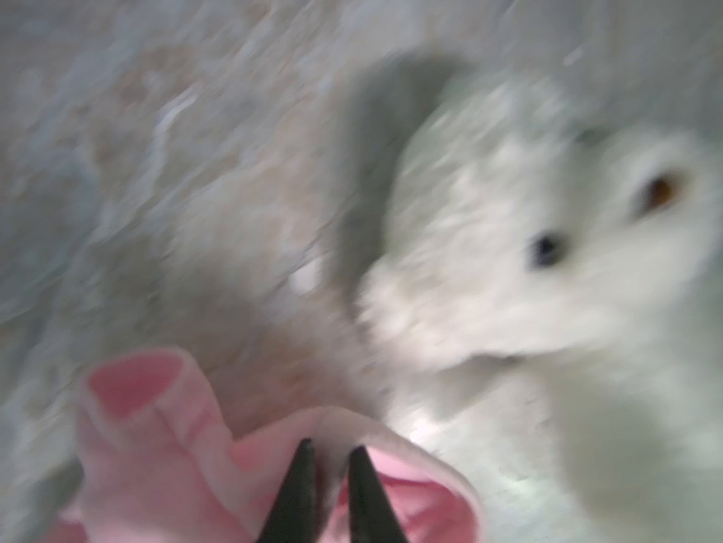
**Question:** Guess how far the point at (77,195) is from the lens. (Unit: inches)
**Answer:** Roughly 5.4 inches.

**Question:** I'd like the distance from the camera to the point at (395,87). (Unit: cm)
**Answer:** Roughly 19.5 centimetres.

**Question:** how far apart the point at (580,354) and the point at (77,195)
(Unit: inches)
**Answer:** They're about 9.8 inches apart.

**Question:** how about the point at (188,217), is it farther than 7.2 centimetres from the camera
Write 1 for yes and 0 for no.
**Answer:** 1

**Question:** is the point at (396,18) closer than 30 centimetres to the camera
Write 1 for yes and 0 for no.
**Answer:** 1

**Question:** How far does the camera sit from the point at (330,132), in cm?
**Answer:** Approximately 17.9 centimetres.

